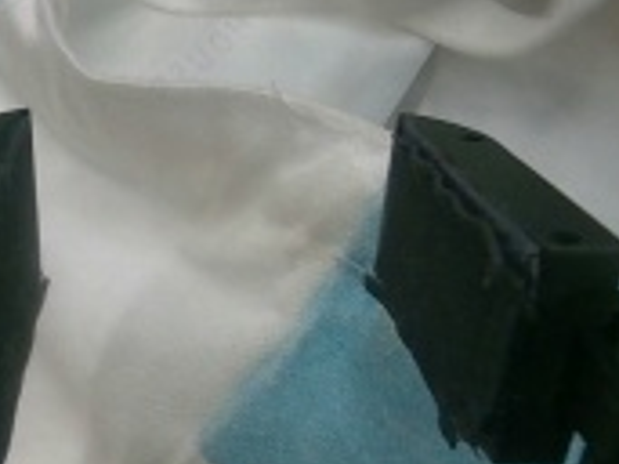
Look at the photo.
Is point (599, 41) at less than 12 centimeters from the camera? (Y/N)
N
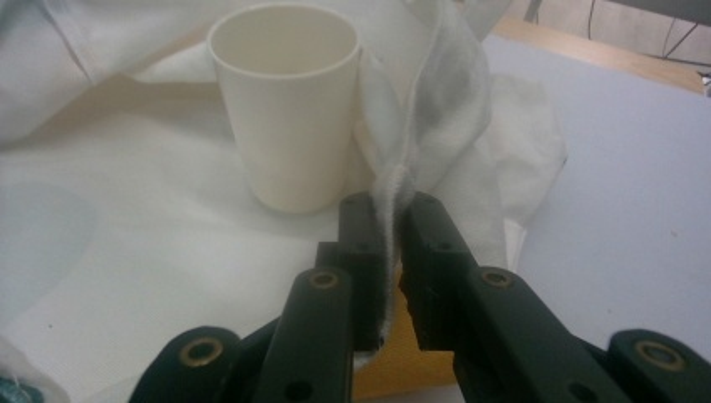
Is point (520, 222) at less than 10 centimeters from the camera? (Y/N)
N
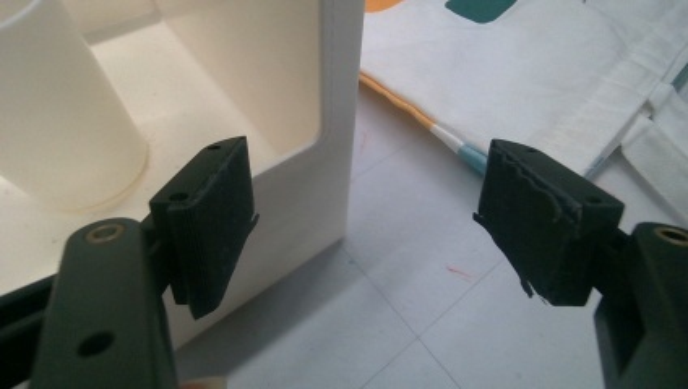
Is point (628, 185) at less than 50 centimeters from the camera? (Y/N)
Y
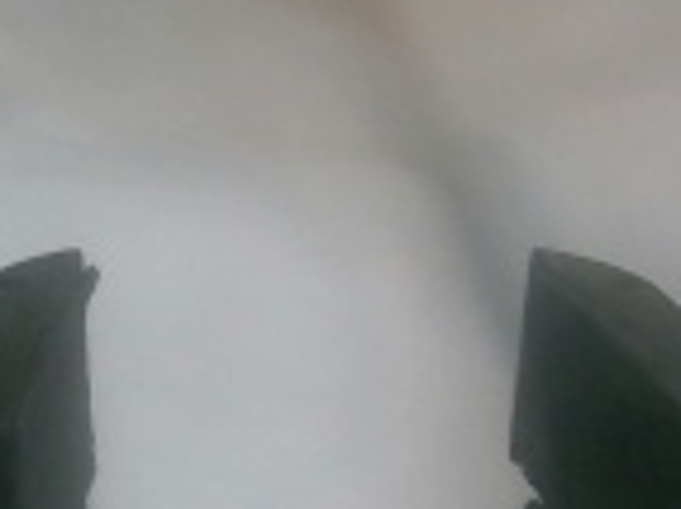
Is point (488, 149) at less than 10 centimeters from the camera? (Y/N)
N
